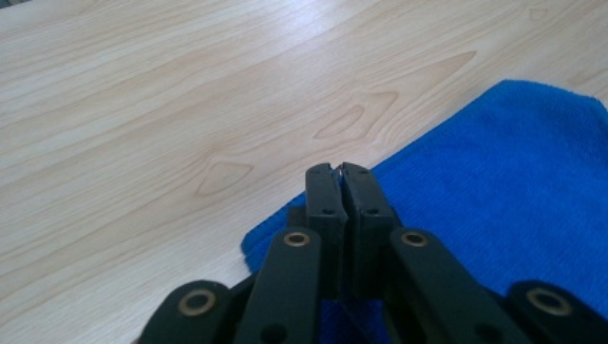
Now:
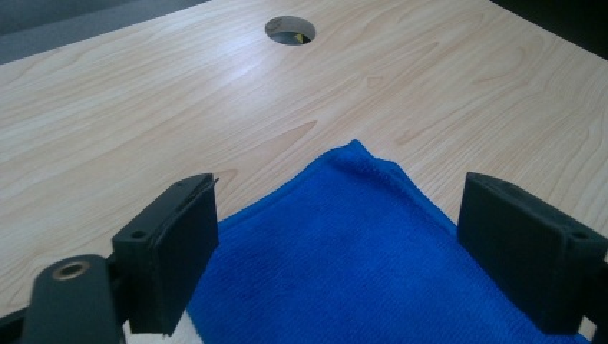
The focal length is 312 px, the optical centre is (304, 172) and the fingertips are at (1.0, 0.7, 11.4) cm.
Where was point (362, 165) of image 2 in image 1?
[550, 97]
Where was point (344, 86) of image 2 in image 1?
[504, 16]
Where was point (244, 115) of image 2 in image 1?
[396, 38]
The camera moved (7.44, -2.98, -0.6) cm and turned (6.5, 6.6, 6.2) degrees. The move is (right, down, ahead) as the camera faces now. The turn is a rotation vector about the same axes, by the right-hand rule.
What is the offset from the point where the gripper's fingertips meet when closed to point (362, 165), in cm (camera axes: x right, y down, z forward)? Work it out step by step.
In image 1: (550, 97)
Lens distortion: small
Without the rotation = (550, 97) rotated by (-6.5, -6.6, -6.2) degrees = (485, 116)
Parallax in x = 485 - 362 = 123 px
Pixels from centre = 485 - 304 = 181 px
Depth = (focal length * move right - pixels from centre * move ahead) / parallax = (312 * 7.44 - 181 * (-0.6)) / 123 = (2321.28 - (-108.6)) / 123 = 2429.88 / 123 = 19.8 cm
Right of the camera = (x - centre x) * depth / focal length = (362 - 304) * 19.8 / 312 = 3.7 cm
Down from the camera = (y - centre y) * depth / focal length = (165 - 172) * 19.8 / 312 = -0.4 cm
Offset = (right, down, depth) - fingertips = (3.7, -0.4, 19.8) - (1.0, 0.7, 11.4) = (2.7, -1.1, 8.4) cm
Is that point where the fingertips would close? no
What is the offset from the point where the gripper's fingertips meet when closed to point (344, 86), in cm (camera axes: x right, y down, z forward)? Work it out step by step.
In image 1: (504, 16)
Lens distortion: small
Without the rotation = (504, 16) rotated by (-6.5, -6.6, -6.2) degrees = (435, 49)
Parallax in x = 435 - 344 = 91 px
Pixels from centre = 435 - 304 = 131 px
Depth = (focal length * move right - pixels from centre * move ahead) / parallax = (312 * 7.44 - 131 * (-0.6)) / 91 = (2321.28 - (-78.6)) / 91 = 2399.88 / 91 = 26.4 cm
Right of the camera = (x - centre x) * depth / focal length = (344 - 304) * 26.4 / 312 = 3.4 cm
Down from the camera = (y - centre y) * depth / focal length = (86 - 172) * 26.4 / 312 = -7.3 cm
Offset = (right, down, depth) - fingertips = (3.4, -7.3, 26.4) - (1.0, 0.7, 11.4) = (2.4, -8.0, 15.0) cm
Is that point where the fingertips would close? no
